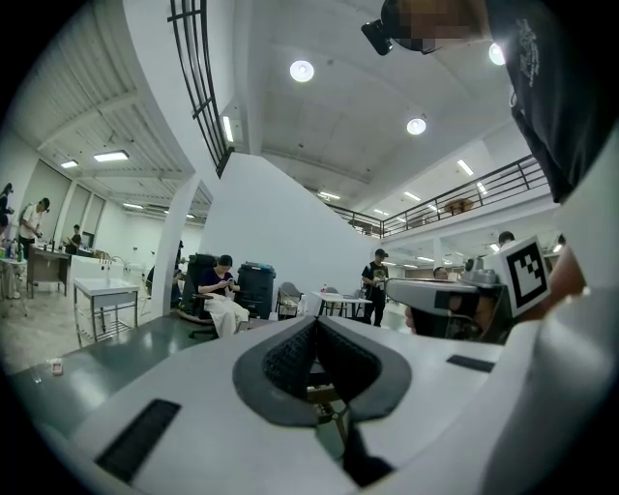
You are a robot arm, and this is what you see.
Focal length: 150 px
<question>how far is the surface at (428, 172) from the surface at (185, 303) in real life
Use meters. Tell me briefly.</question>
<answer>Around 8.30 m.</answer>
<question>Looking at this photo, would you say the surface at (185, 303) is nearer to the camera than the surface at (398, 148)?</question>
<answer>yes</answer>
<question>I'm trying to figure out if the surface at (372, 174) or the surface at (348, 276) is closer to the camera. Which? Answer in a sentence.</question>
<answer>That's the surface at (348, 276).</answer>
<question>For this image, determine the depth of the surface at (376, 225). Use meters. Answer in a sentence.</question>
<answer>I'd say 6.16 m.</answer>
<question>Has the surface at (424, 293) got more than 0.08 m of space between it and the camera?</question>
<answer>yes</answer>
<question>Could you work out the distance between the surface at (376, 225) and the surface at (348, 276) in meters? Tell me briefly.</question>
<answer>Estimated: 3.72 m.</answer>
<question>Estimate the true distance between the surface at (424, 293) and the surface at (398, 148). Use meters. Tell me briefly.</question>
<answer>Best guess: 6.82 m.</answer>
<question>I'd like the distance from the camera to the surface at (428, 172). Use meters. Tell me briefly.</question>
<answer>Looks like 4.68 m.</answer>
